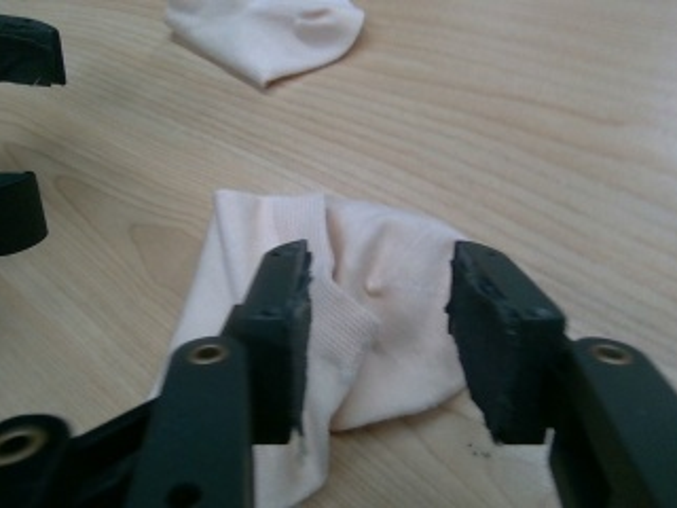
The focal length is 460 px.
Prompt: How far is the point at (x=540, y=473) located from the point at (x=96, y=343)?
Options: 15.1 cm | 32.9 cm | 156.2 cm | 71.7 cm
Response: 15.1 cm

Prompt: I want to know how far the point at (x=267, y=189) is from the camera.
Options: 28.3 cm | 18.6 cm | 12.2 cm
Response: 18.6 cm

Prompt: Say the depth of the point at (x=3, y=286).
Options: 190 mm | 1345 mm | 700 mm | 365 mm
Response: 190 mm

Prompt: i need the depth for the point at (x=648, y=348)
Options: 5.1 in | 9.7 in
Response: 5.1 in

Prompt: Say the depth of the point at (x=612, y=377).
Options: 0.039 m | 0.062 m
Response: 0.062 m

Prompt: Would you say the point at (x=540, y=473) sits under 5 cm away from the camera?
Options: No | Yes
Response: No

